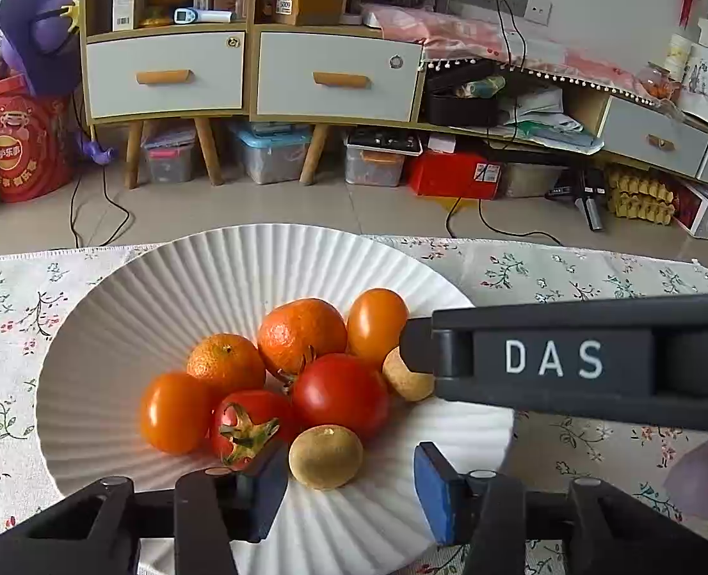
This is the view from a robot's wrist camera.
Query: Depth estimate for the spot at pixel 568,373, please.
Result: around 7.0 cm
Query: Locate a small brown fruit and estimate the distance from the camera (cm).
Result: 326,456, 15.7 cm
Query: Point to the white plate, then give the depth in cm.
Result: 108,366, 18.8 cm
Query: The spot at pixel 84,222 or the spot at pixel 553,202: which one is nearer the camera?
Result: the spot at pixel 84,222
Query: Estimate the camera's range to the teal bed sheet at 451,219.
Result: I can't find the teal bed sheet in this picture.
